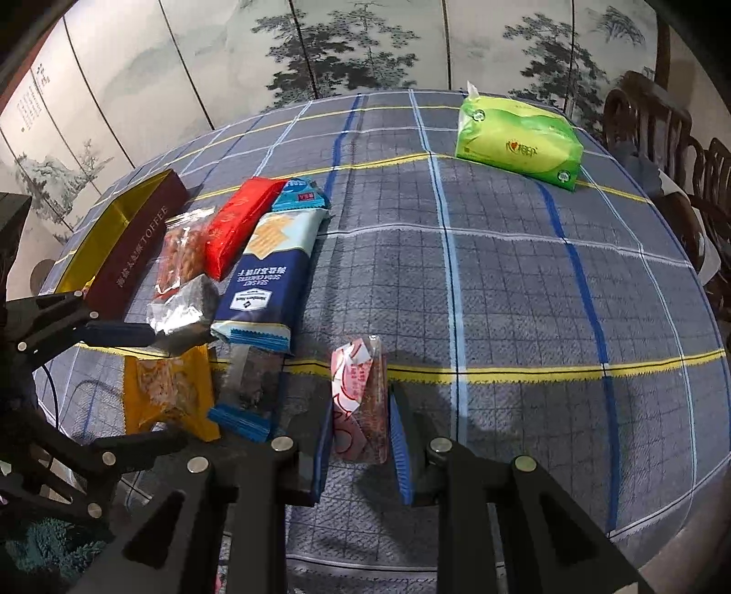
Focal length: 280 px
As seen in the photo, which lies farther from the camera: the point at <420, 118> or the point at <517, 373>?
The point at <420, 118>.
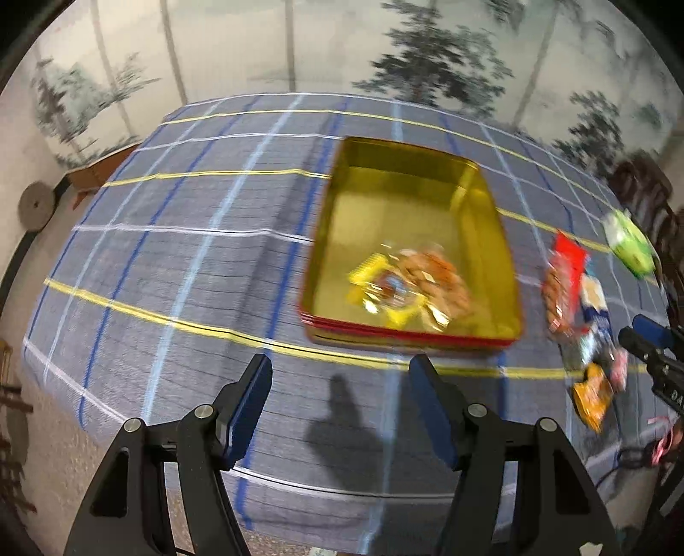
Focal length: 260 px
As seen in the photo, which lies farther from the camera: the point at <496, 264> or the point at <259, 466>?
The point at <496, 264>.
